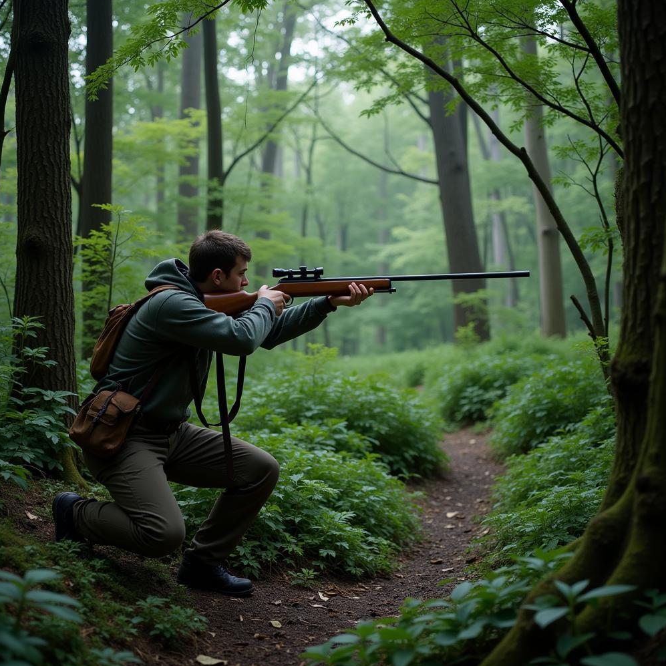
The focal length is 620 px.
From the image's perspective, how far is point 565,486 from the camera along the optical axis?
4349 millimetres

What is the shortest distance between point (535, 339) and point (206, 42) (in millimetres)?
8180

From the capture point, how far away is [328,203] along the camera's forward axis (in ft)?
98.0

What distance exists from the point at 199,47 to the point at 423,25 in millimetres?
14047

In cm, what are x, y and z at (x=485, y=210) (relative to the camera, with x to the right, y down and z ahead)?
(577, -463, 2343)

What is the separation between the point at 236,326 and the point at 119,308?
0.76 metres

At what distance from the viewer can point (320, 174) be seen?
33505mm

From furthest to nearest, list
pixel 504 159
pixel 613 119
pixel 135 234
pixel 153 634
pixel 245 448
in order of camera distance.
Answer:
pixel 504 159
pixel 135 234
pixel 613 119
pixel 245 448
pixel 153 634

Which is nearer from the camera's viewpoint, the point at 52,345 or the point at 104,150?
the point at 52,345

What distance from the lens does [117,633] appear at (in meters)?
2.72

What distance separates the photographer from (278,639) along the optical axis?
3.26 meters

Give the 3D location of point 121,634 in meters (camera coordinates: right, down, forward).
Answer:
(-0.94, 1.34, 2.74)

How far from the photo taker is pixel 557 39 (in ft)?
14.9

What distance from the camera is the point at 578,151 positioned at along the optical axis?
5.63m

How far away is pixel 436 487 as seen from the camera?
23.1 feet

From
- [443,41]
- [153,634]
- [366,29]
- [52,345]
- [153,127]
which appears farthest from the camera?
[366,29]

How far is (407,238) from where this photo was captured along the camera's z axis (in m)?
33.1

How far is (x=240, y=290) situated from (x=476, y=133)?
28.5 m

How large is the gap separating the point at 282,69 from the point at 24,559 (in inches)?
818

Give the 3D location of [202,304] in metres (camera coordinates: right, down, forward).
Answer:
(-0.75, -0.16, 3.53)

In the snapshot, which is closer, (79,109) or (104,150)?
(104,150)

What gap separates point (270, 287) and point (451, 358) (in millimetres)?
9503

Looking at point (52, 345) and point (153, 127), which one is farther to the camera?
point (153, 127)
